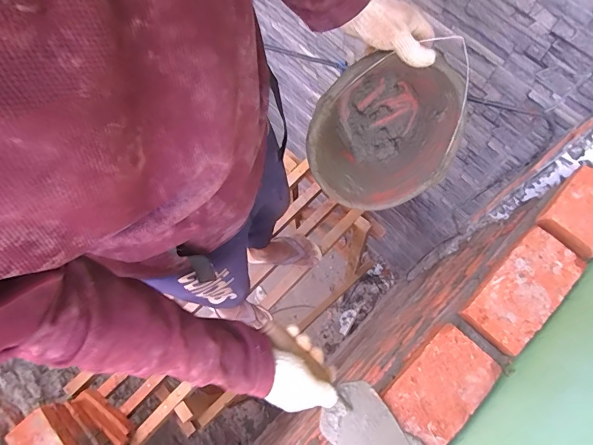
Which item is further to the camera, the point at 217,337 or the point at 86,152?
the point at 217,337

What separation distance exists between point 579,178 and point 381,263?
72.50 inches

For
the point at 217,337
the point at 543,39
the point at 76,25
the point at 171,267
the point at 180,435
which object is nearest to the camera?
the point at 76,25

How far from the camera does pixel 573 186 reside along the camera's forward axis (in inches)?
24.23

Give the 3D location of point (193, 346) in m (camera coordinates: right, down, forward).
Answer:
(-0.108, 0.132, 0.409)

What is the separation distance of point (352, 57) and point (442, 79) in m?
0.597

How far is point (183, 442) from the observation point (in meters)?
1.651

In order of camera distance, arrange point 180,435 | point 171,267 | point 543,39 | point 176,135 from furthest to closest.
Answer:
point 180,435 > point 543,39 > point 171,267 > point 176,135

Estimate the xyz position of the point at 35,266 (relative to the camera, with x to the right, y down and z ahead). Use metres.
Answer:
(-0.163, 0.028, 0.251)

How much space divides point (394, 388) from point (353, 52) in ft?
2.966

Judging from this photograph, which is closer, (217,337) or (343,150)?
(217,337)

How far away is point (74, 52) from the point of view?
0.591 feet

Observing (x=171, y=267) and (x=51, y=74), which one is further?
(x=171, y=267)

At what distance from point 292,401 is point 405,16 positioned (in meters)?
0.504

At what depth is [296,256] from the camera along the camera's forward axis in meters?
1.266

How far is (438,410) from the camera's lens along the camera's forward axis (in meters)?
0.536

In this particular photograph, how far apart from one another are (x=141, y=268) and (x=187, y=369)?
0.138 meters

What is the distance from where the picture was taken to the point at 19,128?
17.4 cm

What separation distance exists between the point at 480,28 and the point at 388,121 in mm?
244

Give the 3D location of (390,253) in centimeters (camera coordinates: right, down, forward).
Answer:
(56.1, 18.8, 222.1)

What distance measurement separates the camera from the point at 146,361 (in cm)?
38.9

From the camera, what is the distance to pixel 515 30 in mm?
670

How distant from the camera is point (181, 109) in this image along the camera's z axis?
27.2 cm
